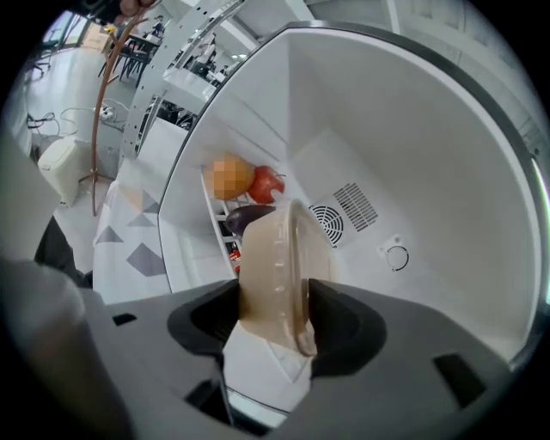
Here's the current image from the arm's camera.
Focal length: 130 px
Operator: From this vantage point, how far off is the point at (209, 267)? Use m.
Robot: 0.286 m
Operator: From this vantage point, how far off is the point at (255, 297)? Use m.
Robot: 0.082 m
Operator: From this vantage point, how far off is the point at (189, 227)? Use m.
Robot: 0.303 m
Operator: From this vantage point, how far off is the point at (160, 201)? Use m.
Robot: 0.234 m
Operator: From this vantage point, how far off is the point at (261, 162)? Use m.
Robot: 0.266 m
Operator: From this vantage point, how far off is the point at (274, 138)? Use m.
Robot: 0.224 m
